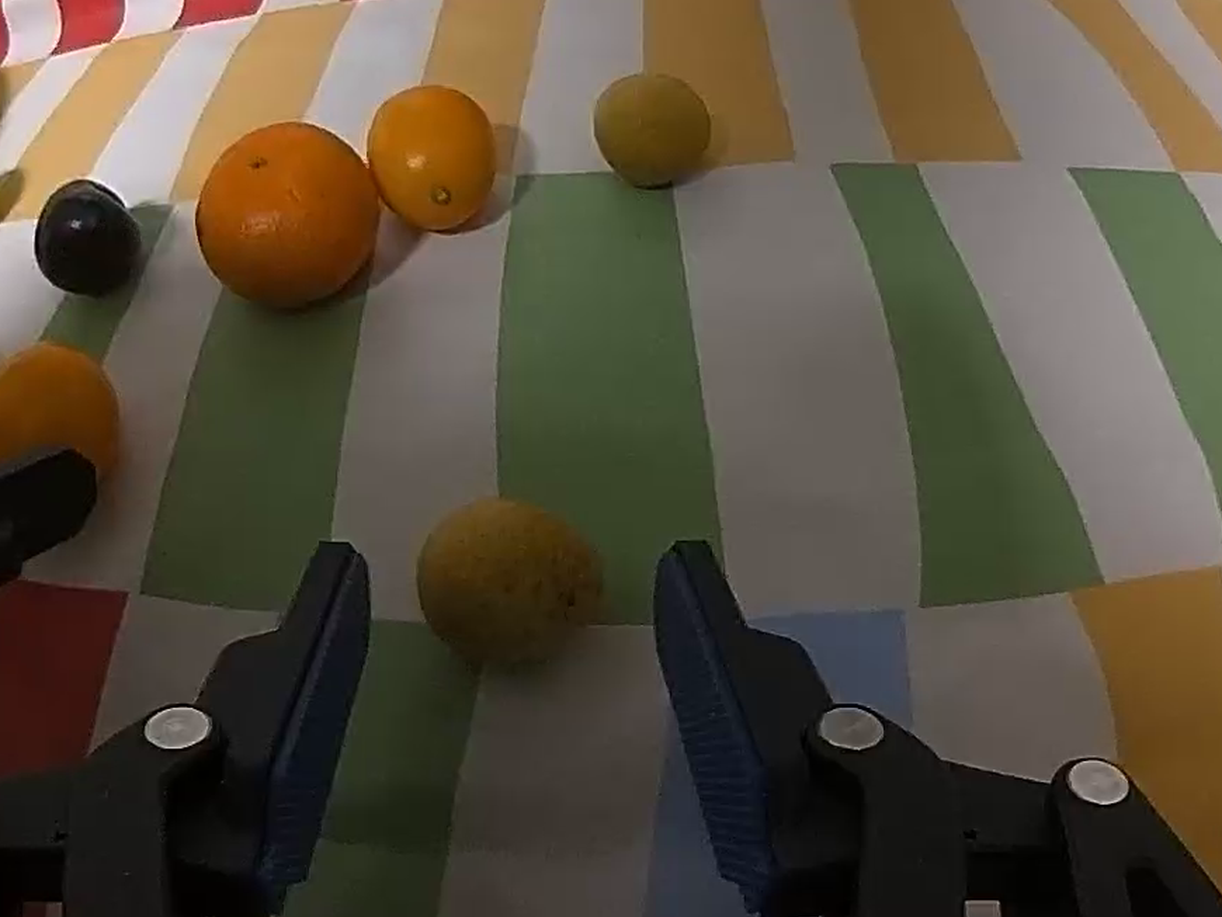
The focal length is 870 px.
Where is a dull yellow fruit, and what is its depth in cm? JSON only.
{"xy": [507, 582], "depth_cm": 12.3}
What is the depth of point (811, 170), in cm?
20.3
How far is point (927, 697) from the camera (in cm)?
11.9
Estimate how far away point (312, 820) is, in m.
0.077
